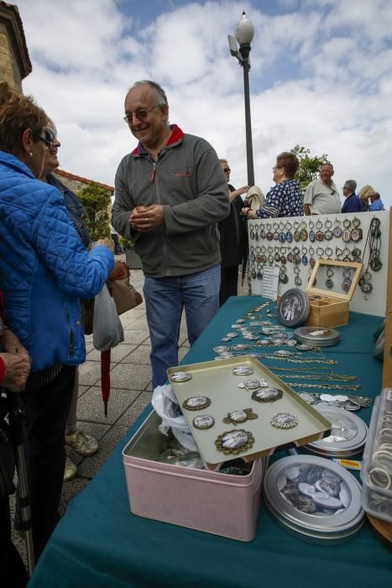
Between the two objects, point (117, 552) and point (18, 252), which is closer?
point (117, 552)

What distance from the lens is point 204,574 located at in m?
0.54

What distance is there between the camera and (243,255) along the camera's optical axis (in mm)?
4008

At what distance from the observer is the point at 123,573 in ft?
1.87

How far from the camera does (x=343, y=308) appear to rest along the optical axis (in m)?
1.71

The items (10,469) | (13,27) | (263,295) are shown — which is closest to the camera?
(10,469)

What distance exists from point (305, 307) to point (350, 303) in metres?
0.40

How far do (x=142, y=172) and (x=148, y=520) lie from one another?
5.94 ft

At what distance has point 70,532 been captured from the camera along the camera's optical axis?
24.2 inches

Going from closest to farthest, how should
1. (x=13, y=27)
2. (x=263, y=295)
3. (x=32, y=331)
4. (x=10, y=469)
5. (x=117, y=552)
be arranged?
(x=117, y=552), (x=10, y=469), (x=32, y=331), (x=263, y=295), (x=13, y=27)

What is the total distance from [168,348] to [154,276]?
0.47 meters

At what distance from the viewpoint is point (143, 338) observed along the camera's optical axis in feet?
13.0

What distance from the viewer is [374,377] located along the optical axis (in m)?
1.15

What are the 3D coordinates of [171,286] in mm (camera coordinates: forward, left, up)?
(2047, 150, 49)

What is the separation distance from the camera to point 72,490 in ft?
5.55

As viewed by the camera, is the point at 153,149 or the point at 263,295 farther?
the point at 263,295

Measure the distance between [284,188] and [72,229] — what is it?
2.29 meters

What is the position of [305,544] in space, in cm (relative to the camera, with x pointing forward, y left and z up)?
(57, -19, -43)

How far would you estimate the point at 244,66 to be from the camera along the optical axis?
4758 mm

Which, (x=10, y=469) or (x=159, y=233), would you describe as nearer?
(x=10, y=469)

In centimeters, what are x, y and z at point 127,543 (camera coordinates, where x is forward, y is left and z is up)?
(59, 12, -44)

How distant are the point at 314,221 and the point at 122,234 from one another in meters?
1.18

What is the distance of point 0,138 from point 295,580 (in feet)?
4.19
